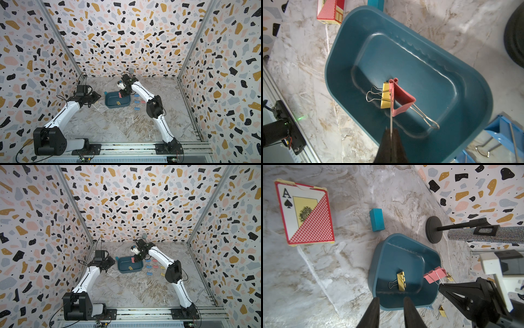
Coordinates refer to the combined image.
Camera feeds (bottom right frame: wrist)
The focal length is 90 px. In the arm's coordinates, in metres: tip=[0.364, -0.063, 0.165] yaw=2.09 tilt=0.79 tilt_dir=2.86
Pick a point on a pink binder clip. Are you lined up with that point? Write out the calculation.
Pink binder clip: at (434, 274)
Spot straight below the gripper: (354, 274)
Error right in the picture: about 0.145 m
Error up in the picture: about 0.004 m
Picture right, in the arm's axes = (cos(yaw), sin(yaw)) = (cos(2.09), sin(2.09)) = (-0.496, 0.868)
Picture up, in the arm's axes = (-sin(yaw), cos(yaw)) = (-0.868, -0.496)
Move = error right * picture right + error up * picture up = 0.145 * (-0.496, 0.868) + 0.004 * (-0.868, -0.496) = (-0.075, 0.124) m
Target = tip + move = (0.364, -0.063) + (-0.075, 0.124) = (0.289, 0.061) m
Length of the move = sqrt((-0.075)^2 + 0.124^2) = 0.145 m
Lined up (within 0.02 m)? 0.145 >= 0.02, so no
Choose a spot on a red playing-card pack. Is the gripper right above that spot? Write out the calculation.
Red playing-card pack: at (305, 211)
Spot straight below the gripper: (354, 274)
Error right in the picture: about -0.087 m
Error up in the picture: about 0.114 m
Picture right, in the arm's axes = (cos(yaw), sin(yaw)) = (cos(2.09), sin(2.09)) = (-0.496, 0.868)
Picture up, in the arm's axes = (-sin(yaw), cos(yaw)) = (-0.868, -0.496)
Move = error right * picture right + error up * picture up = -0.087 * (-0.496, 0.868) + 0.114 * (-0.868, -0.496) = (-0.056, -0.132) m
Target = tip + move = (0.364, -0.063) + (-0.056, -0.132) = (0.308, -0.195) m
Length of the move = sqrt((-0.056)^2 + (-0.132)^2) = 0.143 m
Lined up (within 0.02 m)? 0.143 >= 0.02, so no
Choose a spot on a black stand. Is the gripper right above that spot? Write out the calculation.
Black stand: at (433, 229)
Spot straight below the gripper: (354, 274)
Error right in the picture: about 0.309 m
Error up in the picture: about 0.145 m
Picture right, in the arm's axes = (cos(yaw), sin(yaw)) = (cos(2.09), sin(2.09)) = (-0.496, 0.868)
Picture up, in the arm's axes = (-sin(yaw), cos(yaw)) = (-0.868, -0.496)
Move = error right * picture right + error up * picture up = 0.309 * (-0.496, 0.868) + 0.145 * (-0.868, -0.496) = (-0.279, 0.196) m
Target = tip + move = (0.364, -0.063) + (-0.279, 0.196) = (0.085, 0.133) m
Length of the move = sqrt((-0.279)^2 + 0.196^2) = 0.341 m
Lined up (within 0.02 m)? 0.341 >= 0.02, so no
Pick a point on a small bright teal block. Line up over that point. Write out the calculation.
Small bright teal block: at (377, 220)
Spot straight below the gripper: (354, 274)
Error right in the picture: about 0.045 m
Error up in the picture: about 0.125 m
Picture right, in the arm's axes = (cos(yaw), sin(yaw)) = (cos(2.09), sin(2.09)) = (-0.496, 0.868)
Picture up, in the arm's axes = (-sin(yaw), cos(yaw)) = (-0.868, -0.496)
Move = error right * picture right + error up * picture up = 0.045 * (-0.496, 0.868) + 0.125 * (-0.868, -0.496) = (-0.131, -0.023) m
Target = tip + move = (0.364, -0.063) + (-0.131, -0.023) = (0.233, -0.086) m
Length of the move = sqrt((-0.131)^2 + (-0.023)^2) = 0.133 m
Lined up already (within 0.02 m)? 0.133 >= 0.02, so no
